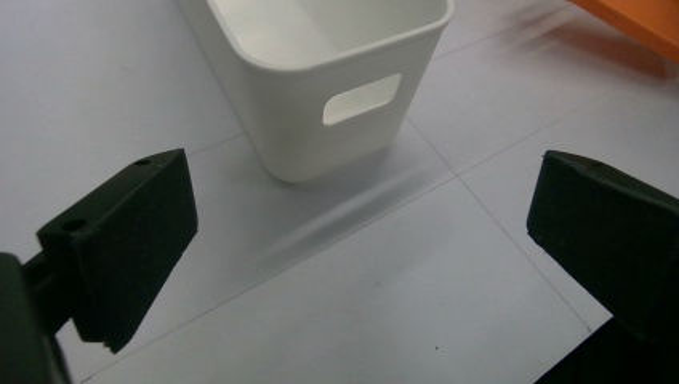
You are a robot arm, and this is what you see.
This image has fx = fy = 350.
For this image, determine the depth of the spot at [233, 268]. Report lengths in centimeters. approximately 18.0 centimeters
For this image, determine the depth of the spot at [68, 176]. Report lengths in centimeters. approximately 20.0 centimeters
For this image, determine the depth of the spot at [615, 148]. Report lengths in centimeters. approximately 23.8 centimeters
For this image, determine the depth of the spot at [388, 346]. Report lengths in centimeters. approximately 16.7 centimeters
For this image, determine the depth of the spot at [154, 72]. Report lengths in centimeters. approximately 24.3 centimeters
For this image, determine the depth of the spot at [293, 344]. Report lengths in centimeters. approximately 16.4 centimeters
